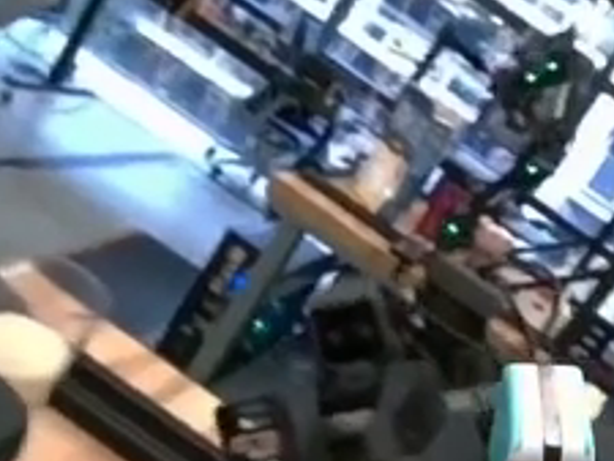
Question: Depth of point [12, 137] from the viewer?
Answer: Somewhere near 4.13 meters.

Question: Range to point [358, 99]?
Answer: The camera is 4.50 meters from point [358, 99].

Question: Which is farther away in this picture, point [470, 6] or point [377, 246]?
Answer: Point [470, 6] is more distant.

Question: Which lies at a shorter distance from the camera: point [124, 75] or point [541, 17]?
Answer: Point [541, 17] is the nearer one.

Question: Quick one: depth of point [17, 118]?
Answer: Somewhere near 4.39 meters.

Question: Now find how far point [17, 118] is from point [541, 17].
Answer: About 2.48 meters apart.

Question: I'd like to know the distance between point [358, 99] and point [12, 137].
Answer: Around 1.59 meters.

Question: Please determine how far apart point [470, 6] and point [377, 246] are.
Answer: About 2.34 meters apart.

